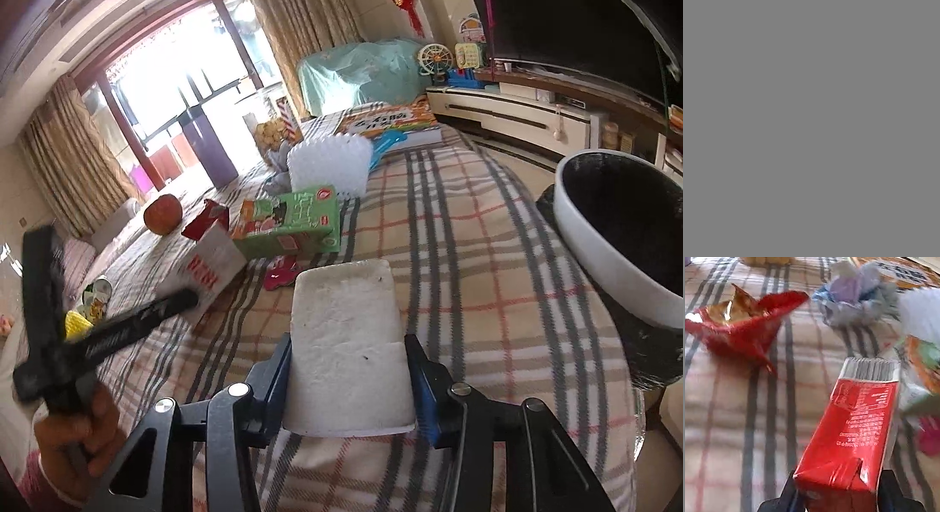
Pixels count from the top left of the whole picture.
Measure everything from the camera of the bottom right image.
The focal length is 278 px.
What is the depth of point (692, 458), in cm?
14.1
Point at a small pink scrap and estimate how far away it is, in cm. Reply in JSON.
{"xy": [938, 438], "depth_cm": 18.5}
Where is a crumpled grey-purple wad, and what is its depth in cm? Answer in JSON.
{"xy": [857, 299], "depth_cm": 24.6}
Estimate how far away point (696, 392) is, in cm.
16.6
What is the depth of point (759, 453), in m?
0.15
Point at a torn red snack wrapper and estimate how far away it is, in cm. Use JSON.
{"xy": [743, 326], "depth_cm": 15.8}
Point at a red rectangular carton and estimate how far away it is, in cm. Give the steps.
Pixel: (850, 454)
Opposite edges: (810, 440), (885, 451)
Size in the image = √((885 - 810)² + (451 - 440)²) = 76 px
Actual size ≈ 3.0 cm
Distance from the camera = focal length · actual size / size in the image = 278 · 3.0 / 76 = 11.0 cm
